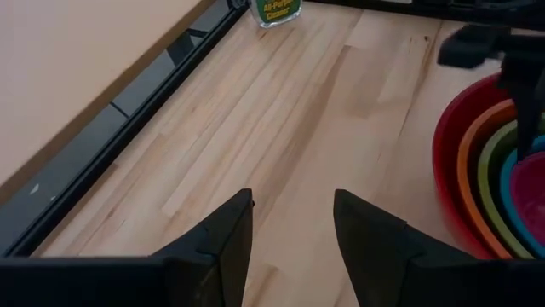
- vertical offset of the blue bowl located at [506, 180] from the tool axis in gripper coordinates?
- Down: 4.9 centimetres
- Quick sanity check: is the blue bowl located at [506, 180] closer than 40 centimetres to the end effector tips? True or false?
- True
